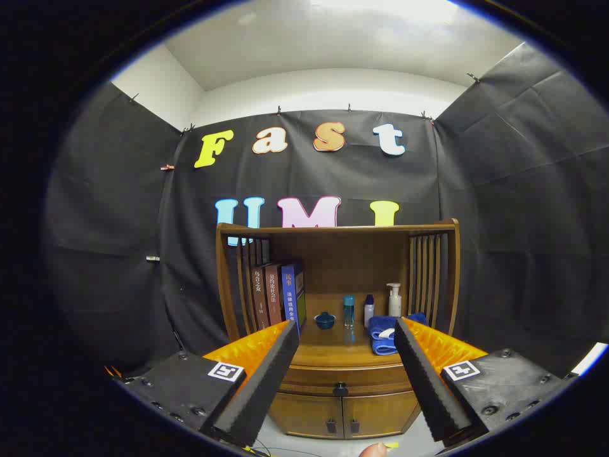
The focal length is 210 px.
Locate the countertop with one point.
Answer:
(342,353)

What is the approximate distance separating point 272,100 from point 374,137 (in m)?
0.903

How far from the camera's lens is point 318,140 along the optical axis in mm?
1173

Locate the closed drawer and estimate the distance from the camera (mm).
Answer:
(342, 379), 376 mm

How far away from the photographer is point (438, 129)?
1068mm

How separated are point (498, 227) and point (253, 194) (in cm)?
129.5

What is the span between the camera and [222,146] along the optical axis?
1.252 m

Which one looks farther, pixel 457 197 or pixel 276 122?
pixel 276 122

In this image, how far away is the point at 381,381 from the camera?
360 millimetres

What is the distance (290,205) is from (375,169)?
53.9 centimetres

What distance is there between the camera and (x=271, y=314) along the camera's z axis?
1.947 feet

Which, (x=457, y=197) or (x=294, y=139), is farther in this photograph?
(x=294, y=139)

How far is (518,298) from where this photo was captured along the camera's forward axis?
0.456 meters

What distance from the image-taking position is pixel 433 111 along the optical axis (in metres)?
1.150

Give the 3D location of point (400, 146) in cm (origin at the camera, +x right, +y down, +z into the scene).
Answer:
(56.7, -59.5, 110.0)

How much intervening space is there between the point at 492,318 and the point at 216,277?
1.501 m

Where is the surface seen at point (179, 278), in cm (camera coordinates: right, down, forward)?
(-84.1, 35.2, 114.4)

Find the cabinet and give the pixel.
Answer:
(342, 405)

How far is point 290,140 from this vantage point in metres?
1.192

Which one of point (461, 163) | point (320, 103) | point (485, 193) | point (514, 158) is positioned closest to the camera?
point (514, 158)
